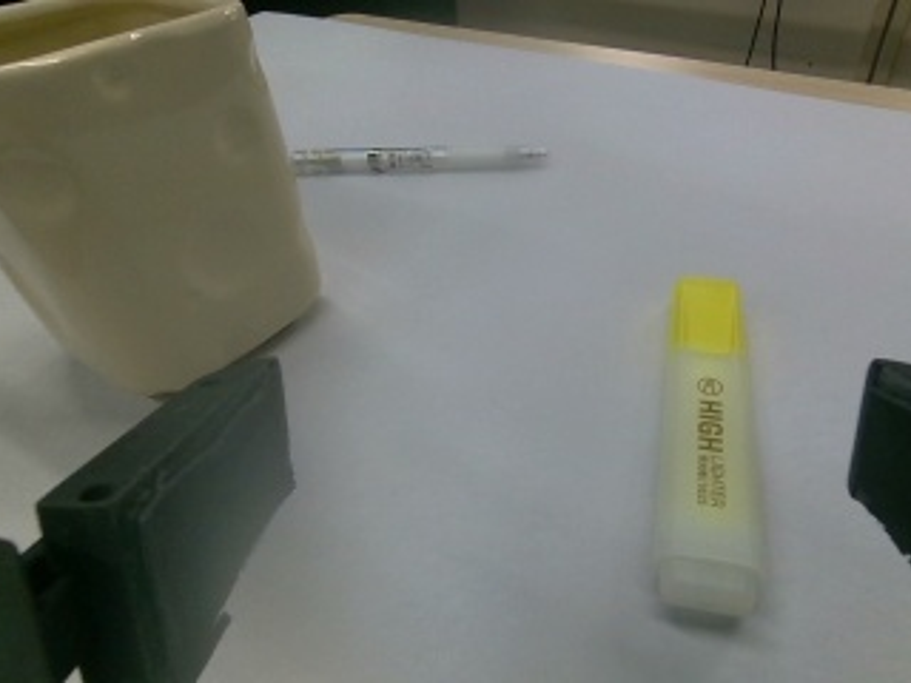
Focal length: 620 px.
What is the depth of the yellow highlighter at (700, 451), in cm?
16.4
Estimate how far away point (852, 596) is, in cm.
14.4
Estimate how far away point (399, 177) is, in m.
0.324
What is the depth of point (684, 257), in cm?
25.4
